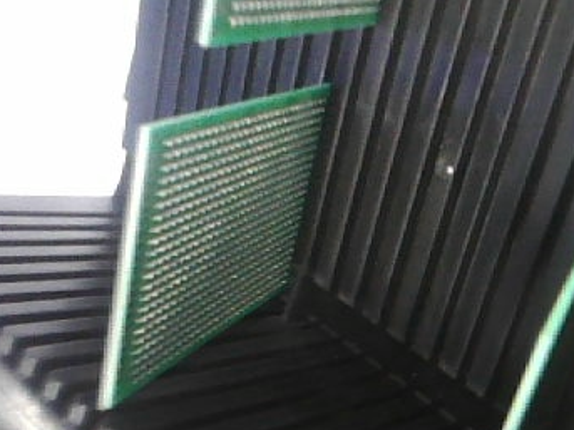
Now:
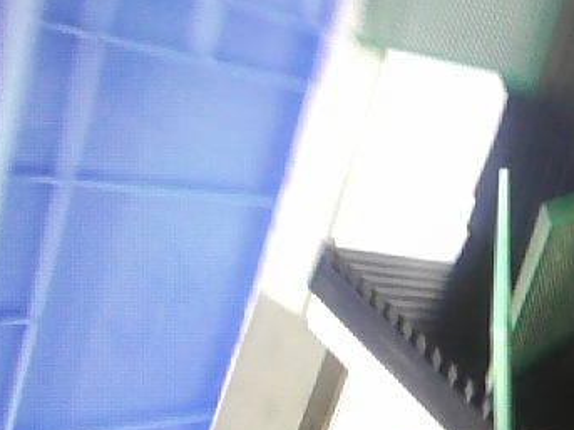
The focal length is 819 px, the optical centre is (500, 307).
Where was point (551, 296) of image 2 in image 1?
[209, 254]
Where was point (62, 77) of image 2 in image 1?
out of view
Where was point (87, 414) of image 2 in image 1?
out of view
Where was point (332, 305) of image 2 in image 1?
out of view
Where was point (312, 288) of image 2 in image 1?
out of view
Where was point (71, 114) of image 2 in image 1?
out of view
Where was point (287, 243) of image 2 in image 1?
out of view
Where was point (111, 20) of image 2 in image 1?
out of view
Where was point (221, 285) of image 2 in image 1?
out of view
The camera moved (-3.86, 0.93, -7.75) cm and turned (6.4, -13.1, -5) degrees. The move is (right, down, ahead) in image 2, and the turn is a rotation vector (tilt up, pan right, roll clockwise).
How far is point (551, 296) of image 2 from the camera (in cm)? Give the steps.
Match in image 1: (209, 254)
Lens distortion: small
Without the rotation = (209, 254) rotated by (-6.4, 13.1, 5) degrees = (409, 330)
Shift in x = 409 - 551 = -142 px
Pixels from centre = 409 - 500 = -91 px
Depth = (focal length · move right - pixels from centre · move ahead) / shift = (819 · (-3.86) - (-91) · (-7.75)) / (-142) = (-3161.34 - 705.25) / (-142) = -3866.59 / (-142) = 27.2 cm
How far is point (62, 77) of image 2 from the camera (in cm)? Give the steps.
Match in image 1: out of view, so can't triangulate
Estimated depth ≈ 33.9 cm
